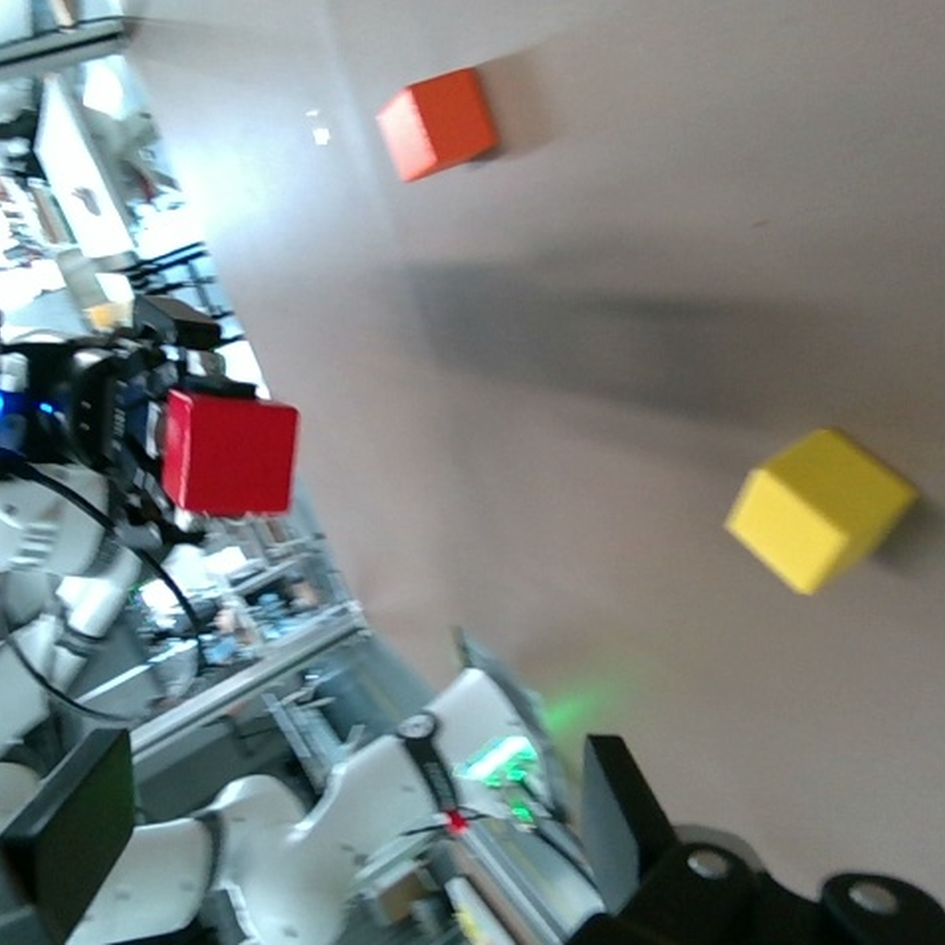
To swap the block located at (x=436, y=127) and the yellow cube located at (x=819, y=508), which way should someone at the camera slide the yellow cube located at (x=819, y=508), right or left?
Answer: Left.
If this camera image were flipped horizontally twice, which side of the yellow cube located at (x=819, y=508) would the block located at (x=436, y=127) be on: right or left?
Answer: Left.
